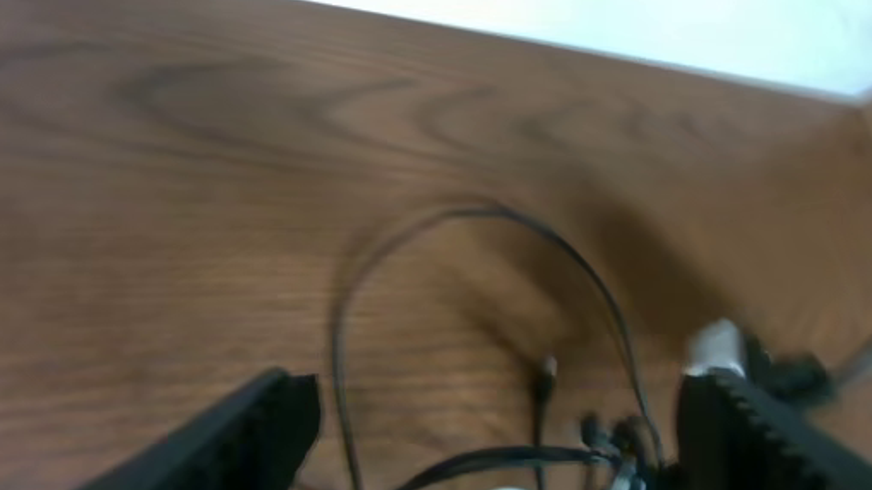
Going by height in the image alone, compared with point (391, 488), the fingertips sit higher.
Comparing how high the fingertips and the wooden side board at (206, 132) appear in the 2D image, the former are lower.
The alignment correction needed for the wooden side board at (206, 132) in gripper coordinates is 19.7 cm left and 4.8 cm down.
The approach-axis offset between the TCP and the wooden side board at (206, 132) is 28.3 cm.
